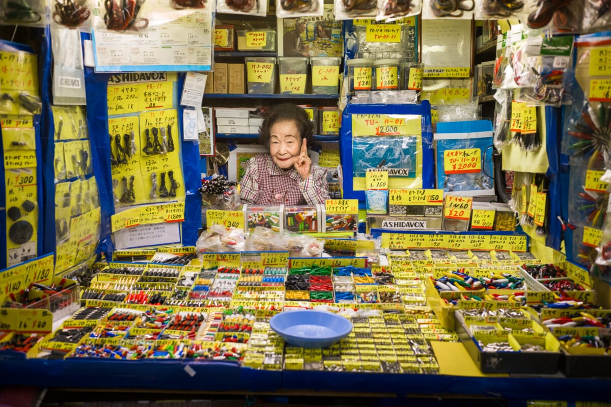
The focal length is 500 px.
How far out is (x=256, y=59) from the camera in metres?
4.62

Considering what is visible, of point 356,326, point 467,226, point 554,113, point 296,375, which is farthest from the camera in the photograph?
point 467,226

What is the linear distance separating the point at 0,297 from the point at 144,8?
1596mm

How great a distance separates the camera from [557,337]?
7.23 ft

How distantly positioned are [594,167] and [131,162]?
9.65 ft

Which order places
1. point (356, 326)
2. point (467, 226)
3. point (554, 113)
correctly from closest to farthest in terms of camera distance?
point (356, 326)
point (554, 113)
point (467, 226)

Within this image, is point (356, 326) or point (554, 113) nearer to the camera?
point (356, 326)

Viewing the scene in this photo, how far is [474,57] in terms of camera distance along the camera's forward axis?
5.04 metres

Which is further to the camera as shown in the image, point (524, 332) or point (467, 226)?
point (467, 226)

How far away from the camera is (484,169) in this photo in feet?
14.3

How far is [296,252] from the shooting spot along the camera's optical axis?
329 cm

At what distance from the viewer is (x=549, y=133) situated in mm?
2967

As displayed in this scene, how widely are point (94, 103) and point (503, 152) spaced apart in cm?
289

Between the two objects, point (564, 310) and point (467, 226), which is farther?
point (467, 226)

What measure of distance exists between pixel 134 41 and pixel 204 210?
1.43 metres

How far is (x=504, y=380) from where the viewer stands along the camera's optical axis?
208cm

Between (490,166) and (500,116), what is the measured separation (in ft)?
2.91

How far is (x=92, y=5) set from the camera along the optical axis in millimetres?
2492

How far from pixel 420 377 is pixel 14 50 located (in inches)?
98.6

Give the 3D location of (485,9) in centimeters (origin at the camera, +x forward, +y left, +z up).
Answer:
(243, -88, 95)

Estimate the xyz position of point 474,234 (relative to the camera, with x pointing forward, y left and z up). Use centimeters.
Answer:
(361, -123, -23)

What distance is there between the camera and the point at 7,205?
2.51 m

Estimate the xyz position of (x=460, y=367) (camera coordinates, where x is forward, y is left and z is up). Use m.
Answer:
(2.13, -0.66, -0.70)
